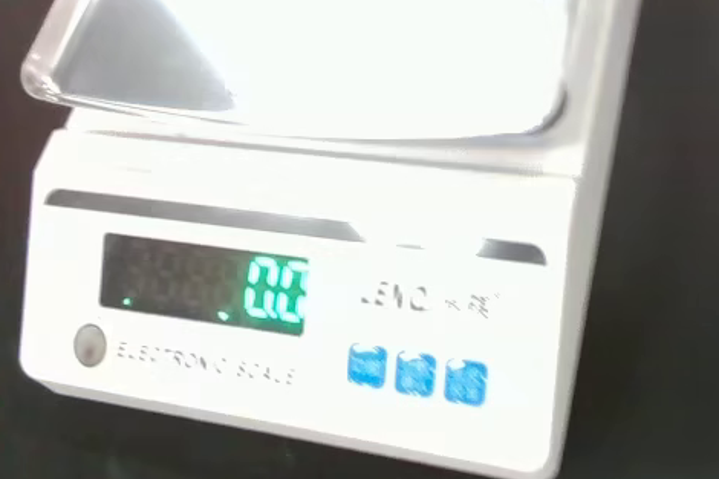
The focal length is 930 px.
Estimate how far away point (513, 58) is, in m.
0.297
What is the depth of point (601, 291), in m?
0.322
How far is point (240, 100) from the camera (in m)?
0.307
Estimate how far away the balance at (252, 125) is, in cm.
30.8
